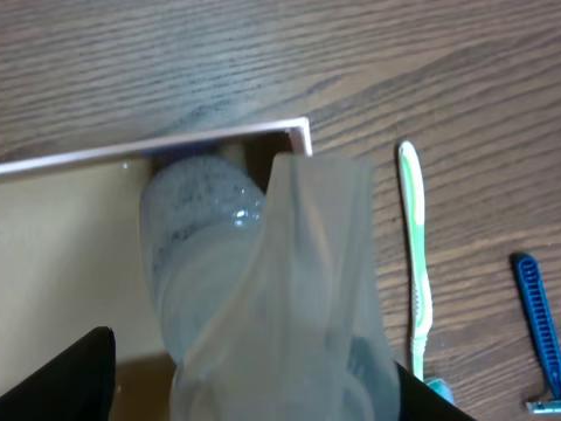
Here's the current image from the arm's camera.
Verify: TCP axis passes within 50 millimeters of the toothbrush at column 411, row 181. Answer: No.
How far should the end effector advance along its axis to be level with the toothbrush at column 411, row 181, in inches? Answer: Roughly 5.4 inches.
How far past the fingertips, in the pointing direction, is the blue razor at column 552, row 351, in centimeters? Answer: Roughly 11.3 centimeters.
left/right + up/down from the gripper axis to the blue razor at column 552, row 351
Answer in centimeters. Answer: 21.5 centimeters to the right and 12.1 centimeters down.
